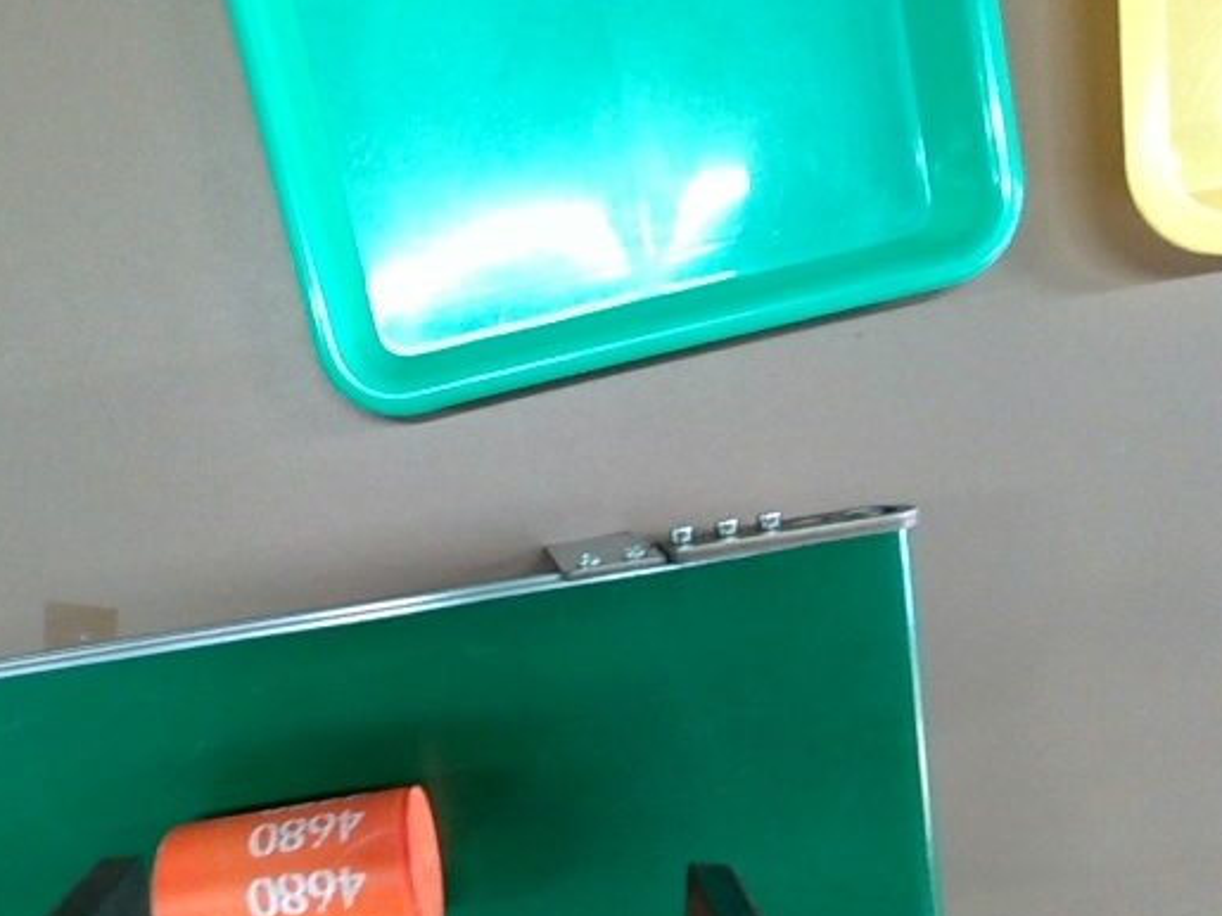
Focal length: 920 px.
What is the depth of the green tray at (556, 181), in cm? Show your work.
Physical size: about 25.7 cm
Edges: (281, 198), (1021, 198)
Apparent size = 1021 - 281 = 740 px
Distance = focal length * physical size / apparent size = 920 * 25.7 / 740 = 32.0 cm
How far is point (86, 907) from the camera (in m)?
0.130
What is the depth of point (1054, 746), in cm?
37.1
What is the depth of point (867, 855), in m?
0.306
